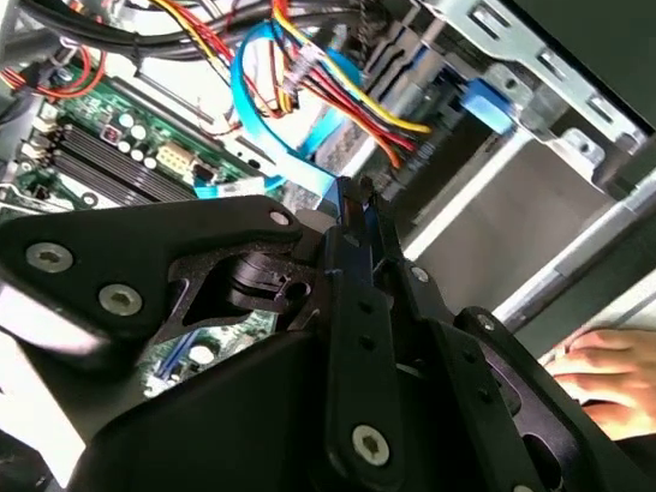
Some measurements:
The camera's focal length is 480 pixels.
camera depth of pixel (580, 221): 19.3 cm
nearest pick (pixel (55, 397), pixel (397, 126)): pixel (55, 397)
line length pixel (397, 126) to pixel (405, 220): 3.8 cm
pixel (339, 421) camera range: 6.6 cm
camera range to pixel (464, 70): 15.4 cm
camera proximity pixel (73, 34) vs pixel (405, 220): pixel (405, 220)
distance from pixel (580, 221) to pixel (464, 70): 8.4 cm
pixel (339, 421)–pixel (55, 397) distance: 3.9 cm
